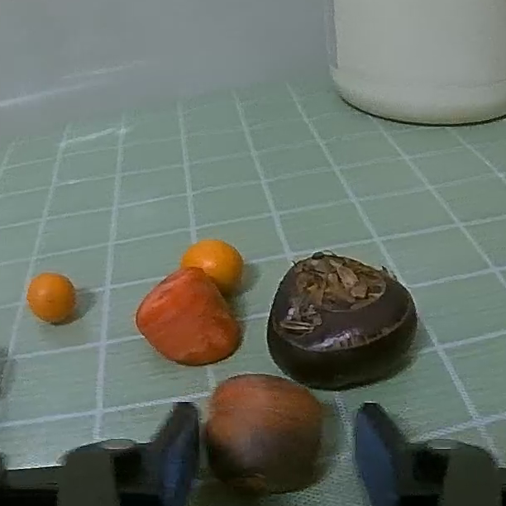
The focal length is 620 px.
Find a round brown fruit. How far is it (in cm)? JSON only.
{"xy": [267, 423], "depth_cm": 14.3}
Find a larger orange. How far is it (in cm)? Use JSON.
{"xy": [221, 260], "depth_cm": 21.7}
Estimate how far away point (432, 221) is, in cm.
25.5
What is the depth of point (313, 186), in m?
0.288
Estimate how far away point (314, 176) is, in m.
0.297
